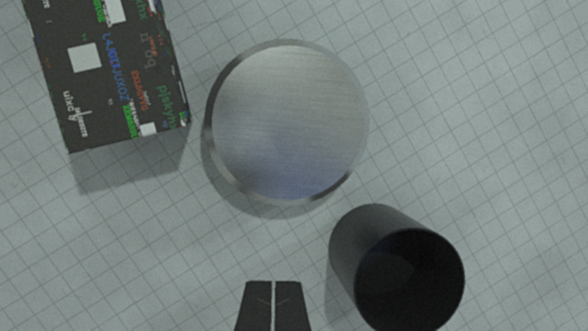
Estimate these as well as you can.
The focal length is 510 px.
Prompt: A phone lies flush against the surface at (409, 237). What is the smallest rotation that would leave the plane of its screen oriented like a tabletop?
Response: 0 deg

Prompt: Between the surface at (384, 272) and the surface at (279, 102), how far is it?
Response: 0.122 m

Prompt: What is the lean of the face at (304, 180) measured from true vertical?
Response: 90 deg

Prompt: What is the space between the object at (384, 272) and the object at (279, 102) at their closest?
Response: 0.023 m

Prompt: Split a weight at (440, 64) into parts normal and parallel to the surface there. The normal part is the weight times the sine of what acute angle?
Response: 90 deg

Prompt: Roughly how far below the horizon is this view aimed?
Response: 79 deg

